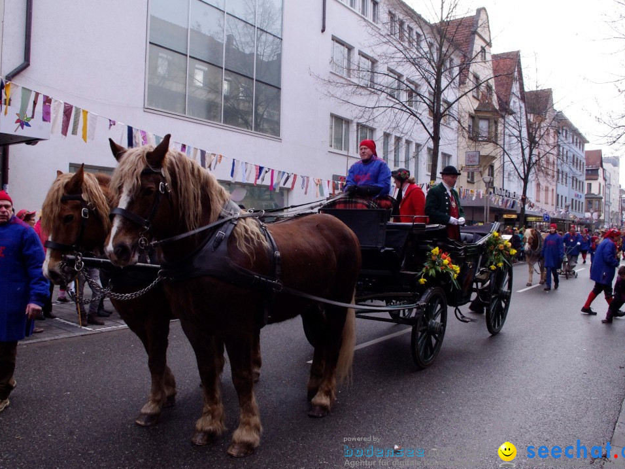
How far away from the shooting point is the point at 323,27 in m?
17.6

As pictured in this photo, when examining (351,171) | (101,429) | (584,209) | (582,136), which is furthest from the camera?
(584,209)

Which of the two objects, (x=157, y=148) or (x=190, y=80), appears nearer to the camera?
(x=157, y=148)

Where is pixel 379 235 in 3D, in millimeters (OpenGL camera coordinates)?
(691, -13, -4994)

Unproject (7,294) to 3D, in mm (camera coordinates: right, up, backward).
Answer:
(-2383, -464, -3673)

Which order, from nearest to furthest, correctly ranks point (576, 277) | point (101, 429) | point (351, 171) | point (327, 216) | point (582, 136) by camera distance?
point (101, 429), point (327, 216), point (351, 171), point (582, 136), point (576, 277)

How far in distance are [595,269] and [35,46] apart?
38.2 feet

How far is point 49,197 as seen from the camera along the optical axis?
334 centimetres

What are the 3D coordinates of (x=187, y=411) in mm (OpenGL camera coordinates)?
(-1017, -1437, -3863)

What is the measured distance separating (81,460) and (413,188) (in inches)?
183

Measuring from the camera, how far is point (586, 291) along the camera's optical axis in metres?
13.1

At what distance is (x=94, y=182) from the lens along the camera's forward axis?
141 inches

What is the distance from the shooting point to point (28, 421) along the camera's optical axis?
3.60 meters

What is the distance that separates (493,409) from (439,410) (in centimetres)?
48

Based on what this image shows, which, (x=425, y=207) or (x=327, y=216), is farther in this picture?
(x=425, y=207)

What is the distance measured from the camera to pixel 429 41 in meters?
15.9

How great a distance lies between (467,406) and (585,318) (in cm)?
580

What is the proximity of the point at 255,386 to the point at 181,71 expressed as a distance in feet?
34.1

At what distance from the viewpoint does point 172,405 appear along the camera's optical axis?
395 centimetres

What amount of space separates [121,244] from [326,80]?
15.8 metres

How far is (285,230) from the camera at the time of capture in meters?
3.72

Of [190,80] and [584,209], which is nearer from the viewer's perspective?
[190,80]

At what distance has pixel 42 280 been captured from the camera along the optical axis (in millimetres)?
3730
